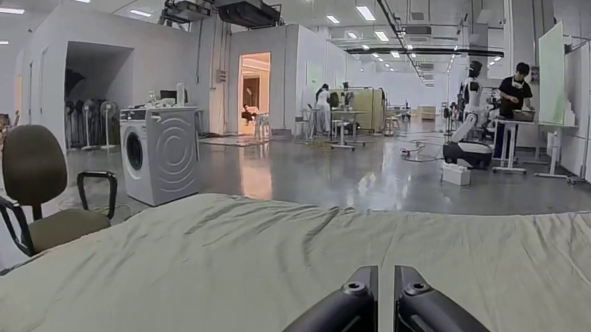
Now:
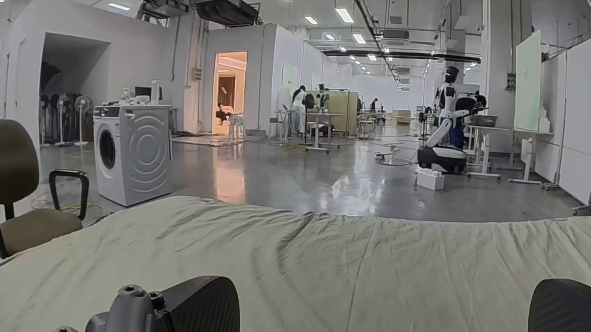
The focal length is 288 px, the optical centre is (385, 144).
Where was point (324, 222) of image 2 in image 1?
[350, 216]
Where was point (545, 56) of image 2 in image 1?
[568, 48]
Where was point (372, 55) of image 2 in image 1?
[395, 52]
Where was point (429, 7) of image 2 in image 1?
[451, 2]
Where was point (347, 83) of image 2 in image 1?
[371, 81]
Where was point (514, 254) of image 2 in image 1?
[537, 246]
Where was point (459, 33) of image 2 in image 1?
[482, 27]
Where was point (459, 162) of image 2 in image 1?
[484, 157]
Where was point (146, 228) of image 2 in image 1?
[175, 224]
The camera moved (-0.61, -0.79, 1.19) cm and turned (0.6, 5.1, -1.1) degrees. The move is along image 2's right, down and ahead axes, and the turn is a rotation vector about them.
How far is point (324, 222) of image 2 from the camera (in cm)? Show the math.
Same point in image 1: (350, 216)
Lens distortion: small
Without the rotation = (350, 216) rotated by (-0.6, -5.1, 1.1) degrees = (322, 219)
Shift in y = 219 − 222 = -3 px, too small to triangulate
Depth ≈ 90.8 cm
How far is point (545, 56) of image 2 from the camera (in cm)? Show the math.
Same point in image 1: (568, 48)
Lens distortion: too large to triangulate
Depth ≈ 379.7 cm
